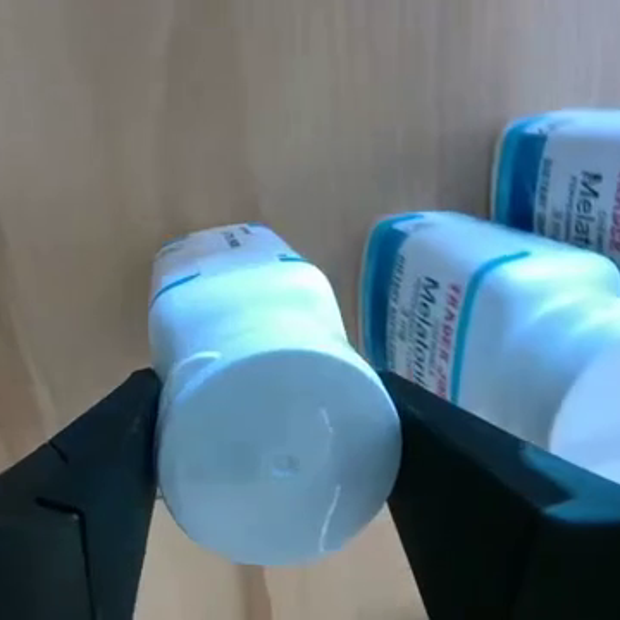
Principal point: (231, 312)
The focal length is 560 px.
**How is the white bottle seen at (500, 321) positioned relative to the camera? Give its x, y, z in centimetres, where the axes are x right, y down, z forward.**
(5.6, 0.1, 11.6)

